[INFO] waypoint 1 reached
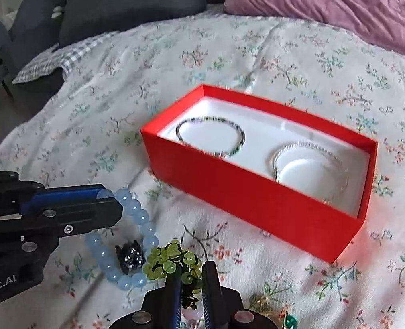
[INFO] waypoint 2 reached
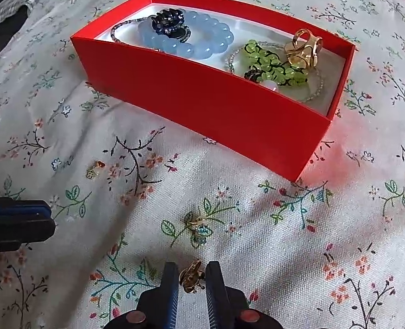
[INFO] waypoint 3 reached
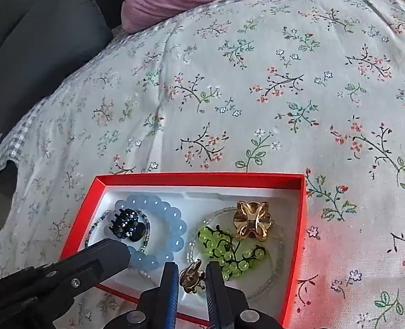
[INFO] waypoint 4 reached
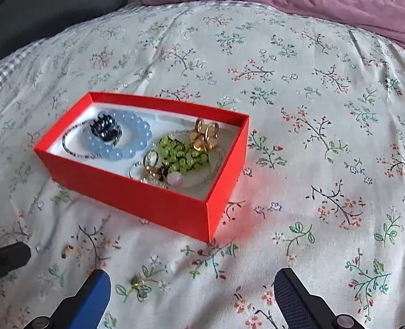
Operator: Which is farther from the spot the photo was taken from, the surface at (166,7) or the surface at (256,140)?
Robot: The surface at (166,7)
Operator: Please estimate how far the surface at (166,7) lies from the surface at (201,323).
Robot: Around 0.591 m
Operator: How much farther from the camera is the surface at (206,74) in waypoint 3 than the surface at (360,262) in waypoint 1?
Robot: 0.146 m
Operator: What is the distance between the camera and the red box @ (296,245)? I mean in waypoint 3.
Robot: Around 0.111 m
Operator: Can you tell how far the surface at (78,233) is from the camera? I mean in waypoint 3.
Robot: Around 0.188 m
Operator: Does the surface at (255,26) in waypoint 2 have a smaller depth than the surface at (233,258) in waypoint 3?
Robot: No
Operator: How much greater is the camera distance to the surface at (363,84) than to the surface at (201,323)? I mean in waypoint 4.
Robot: Around 0.139 m
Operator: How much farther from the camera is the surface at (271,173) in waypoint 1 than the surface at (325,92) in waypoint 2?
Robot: 0.054 m
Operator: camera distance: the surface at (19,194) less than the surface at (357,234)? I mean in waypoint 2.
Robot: No
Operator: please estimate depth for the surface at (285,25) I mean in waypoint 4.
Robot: Around 0.360 m
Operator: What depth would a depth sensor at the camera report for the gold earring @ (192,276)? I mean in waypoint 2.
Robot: Around 0.118 m
